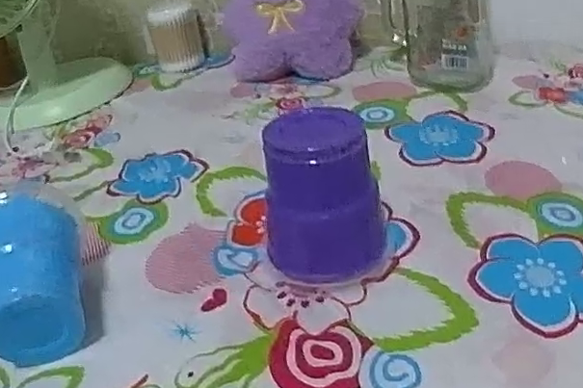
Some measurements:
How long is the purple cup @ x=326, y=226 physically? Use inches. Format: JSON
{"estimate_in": 3.6}
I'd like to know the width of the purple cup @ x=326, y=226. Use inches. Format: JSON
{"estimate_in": 2.2}
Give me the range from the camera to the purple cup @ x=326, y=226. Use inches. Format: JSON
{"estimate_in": 11.5}
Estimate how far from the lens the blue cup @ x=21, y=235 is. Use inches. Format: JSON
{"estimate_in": 11.8}
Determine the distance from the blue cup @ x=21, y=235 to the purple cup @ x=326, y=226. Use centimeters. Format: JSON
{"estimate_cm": 15.7}
